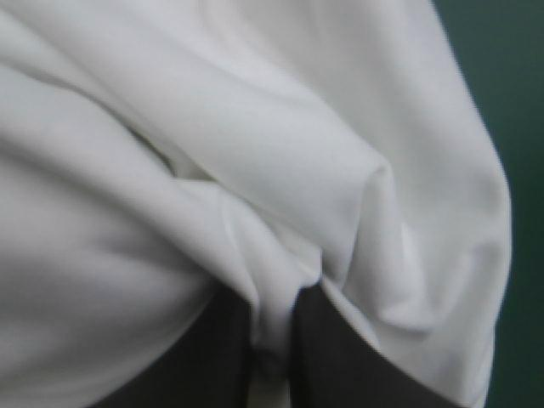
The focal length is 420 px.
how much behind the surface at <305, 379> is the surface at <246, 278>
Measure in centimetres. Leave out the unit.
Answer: 3.2
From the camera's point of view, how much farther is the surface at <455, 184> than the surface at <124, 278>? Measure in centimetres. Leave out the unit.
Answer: 2.3
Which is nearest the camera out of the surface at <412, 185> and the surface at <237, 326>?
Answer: surface at <237, 326>
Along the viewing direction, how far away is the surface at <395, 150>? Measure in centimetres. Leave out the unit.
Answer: 12.2
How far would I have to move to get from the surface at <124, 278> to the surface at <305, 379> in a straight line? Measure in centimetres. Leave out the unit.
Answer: 5.3
